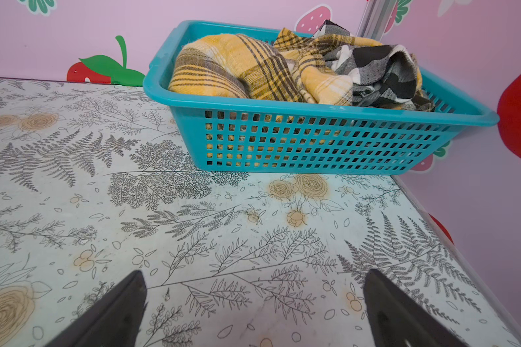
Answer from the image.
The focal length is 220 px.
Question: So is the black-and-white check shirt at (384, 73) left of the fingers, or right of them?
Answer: right

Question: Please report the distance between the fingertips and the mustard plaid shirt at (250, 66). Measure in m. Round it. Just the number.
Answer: 0.21

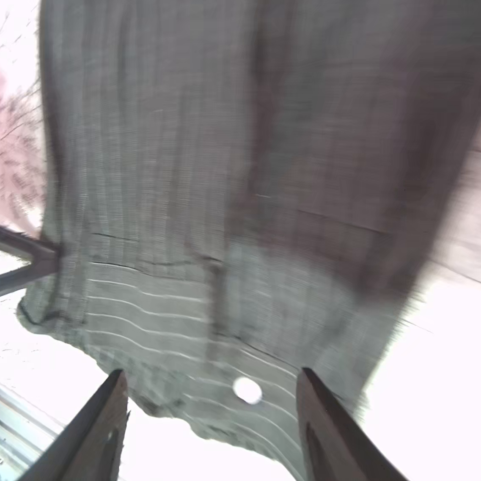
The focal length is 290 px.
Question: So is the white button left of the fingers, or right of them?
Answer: right

